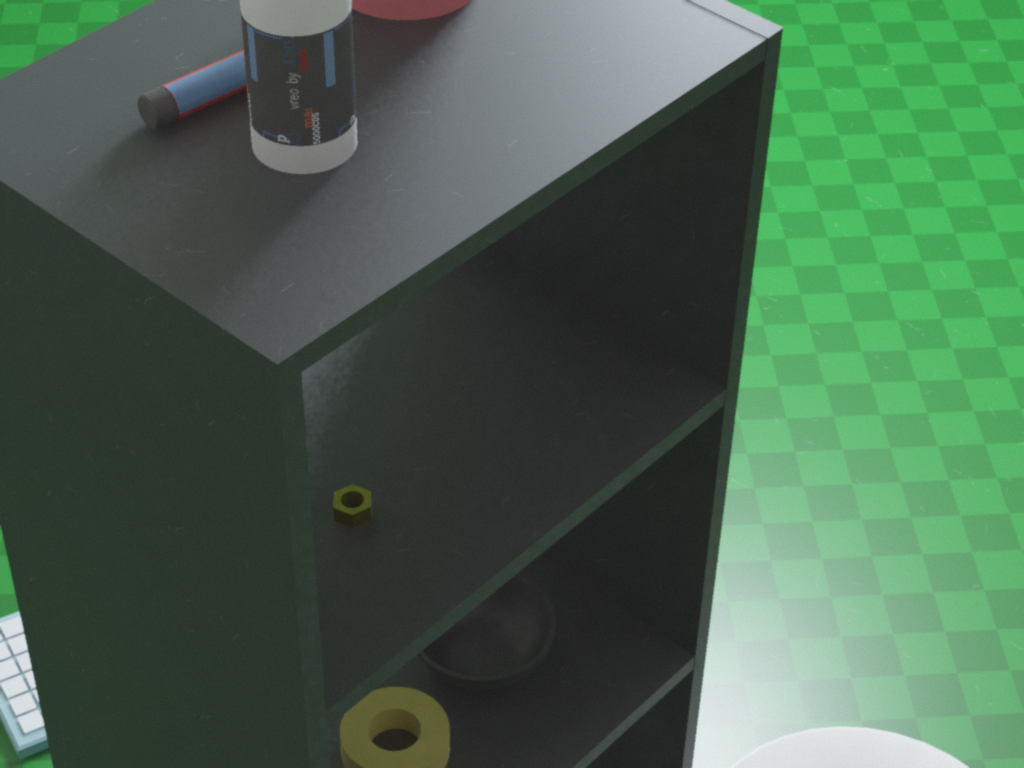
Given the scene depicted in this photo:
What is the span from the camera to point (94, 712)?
1162 mm

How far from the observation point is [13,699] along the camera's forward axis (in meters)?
1.561

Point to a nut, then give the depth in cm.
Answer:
[352, 498], 108.2 cm

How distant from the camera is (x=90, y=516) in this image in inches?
40.37

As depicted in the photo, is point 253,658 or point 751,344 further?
point 751,344

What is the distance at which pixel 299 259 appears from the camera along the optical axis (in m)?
0.870

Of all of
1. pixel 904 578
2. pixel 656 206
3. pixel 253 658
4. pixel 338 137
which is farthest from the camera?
pixel 904 578

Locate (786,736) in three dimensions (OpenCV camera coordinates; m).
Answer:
(0.204, 0.262, 1.542)

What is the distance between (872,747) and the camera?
1541 millimetres

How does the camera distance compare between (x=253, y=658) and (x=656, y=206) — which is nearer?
(x=253, y=658)

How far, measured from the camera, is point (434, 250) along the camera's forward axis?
2.874 ft

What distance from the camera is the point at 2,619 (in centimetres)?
162.4

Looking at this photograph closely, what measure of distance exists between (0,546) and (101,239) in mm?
880

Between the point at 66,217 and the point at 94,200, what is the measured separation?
1.6 cm

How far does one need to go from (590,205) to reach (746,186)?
0.121m

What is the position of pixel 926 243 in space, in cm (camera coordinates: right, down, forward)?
(40.3, -13.7, 201.4)

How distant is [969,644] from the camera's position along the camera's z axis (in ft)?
5.377

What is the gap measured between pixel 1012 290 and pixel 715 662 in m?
0.557
